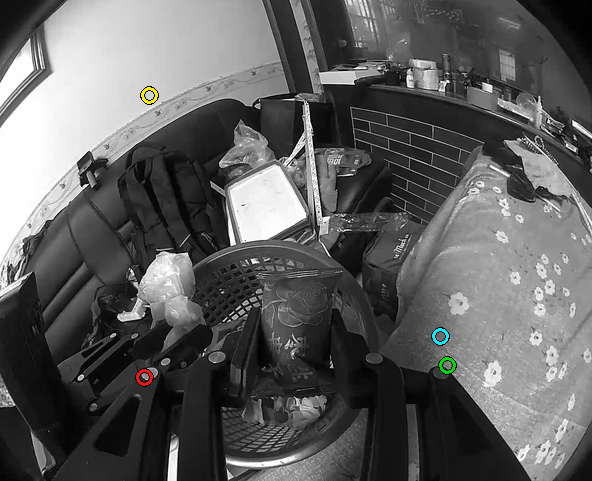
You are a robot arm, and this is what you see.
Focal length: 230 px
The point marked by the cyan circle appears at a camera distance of 160 millimetres.
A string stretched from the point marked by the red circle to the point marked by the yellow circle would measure 1226 millimetres.
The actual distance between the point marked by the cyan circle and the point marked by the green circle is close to 28 millimetres.
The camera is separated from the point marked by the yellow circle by 724 millimetres.
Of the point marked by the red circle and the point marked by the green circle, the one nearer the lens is the point marked by the red circle.
